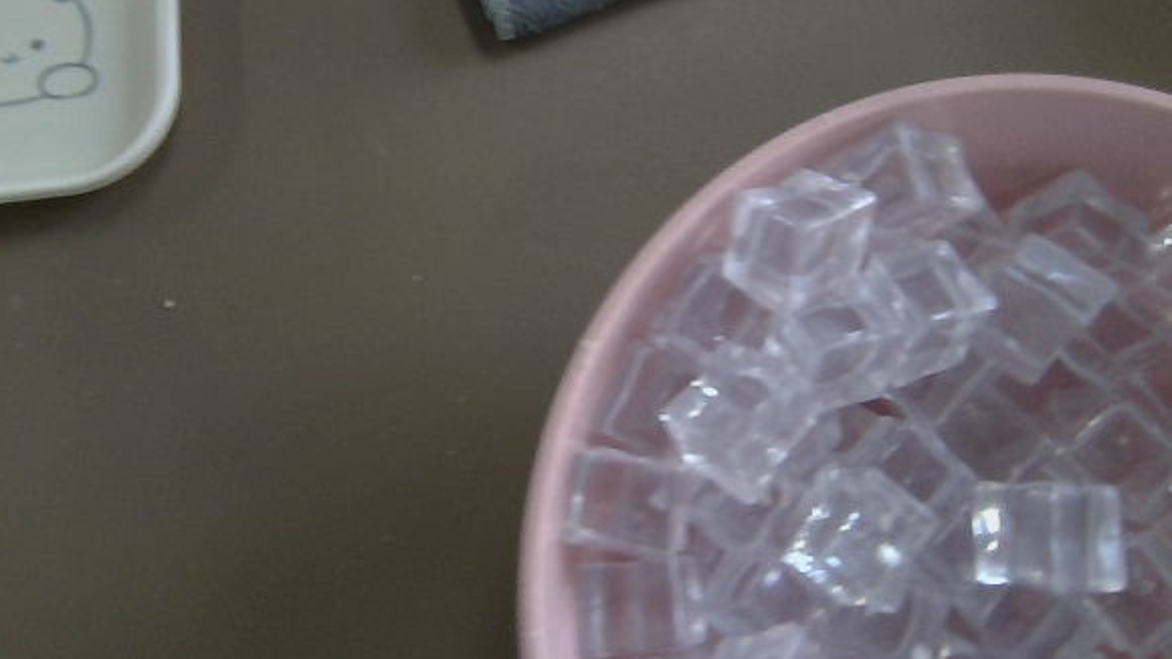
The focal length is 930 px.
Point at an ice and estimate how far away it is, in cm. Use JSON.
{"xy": [797, 247], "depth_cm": 20.0}
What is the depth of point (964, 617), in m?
0.218
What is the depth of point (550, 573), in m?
0.188
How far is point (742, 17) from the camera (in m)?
0.306
